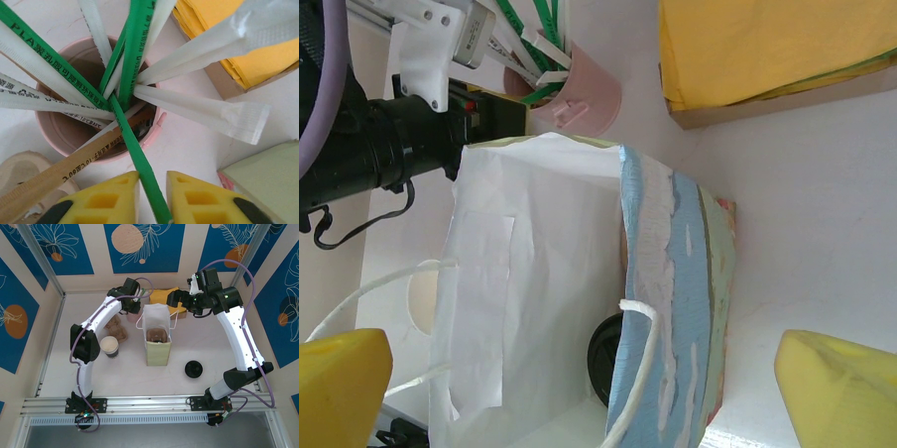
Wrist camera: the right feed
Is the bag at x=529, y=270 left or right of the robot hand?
left
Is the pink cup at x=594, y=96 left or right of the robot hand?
right
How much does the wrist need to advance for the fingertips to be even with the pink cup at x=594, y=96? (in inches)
14.8
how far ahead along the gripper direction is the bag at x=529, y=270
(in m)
0.180
